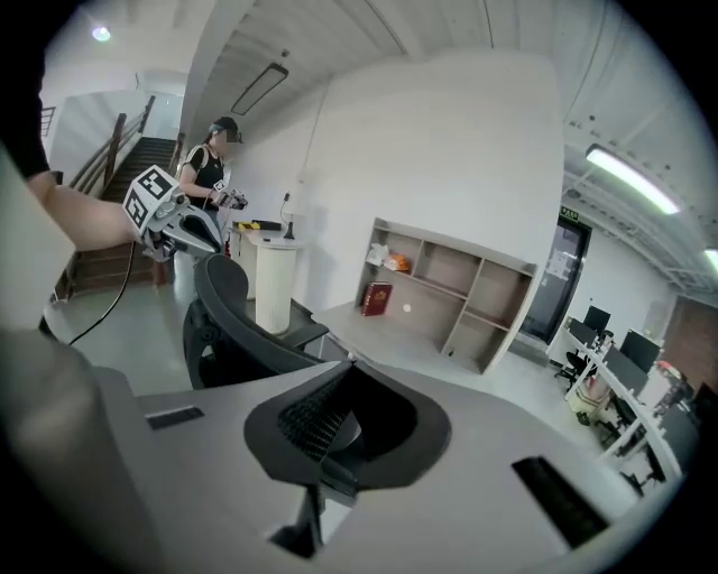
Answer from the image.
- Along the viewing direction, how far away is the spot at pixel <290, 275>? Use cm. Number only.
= 122.2
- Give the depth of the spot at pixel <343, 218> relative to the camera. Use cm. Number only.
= 126.9
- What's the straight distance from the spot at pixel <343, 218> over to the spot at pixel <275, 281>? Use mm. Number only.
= 704
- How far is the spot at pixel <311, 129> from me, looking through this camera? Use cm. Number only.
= 136.1
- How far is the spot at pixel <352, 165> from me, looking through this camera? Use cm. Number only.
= 115.4
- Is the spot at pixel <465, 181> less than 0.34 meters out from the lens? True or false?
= False.
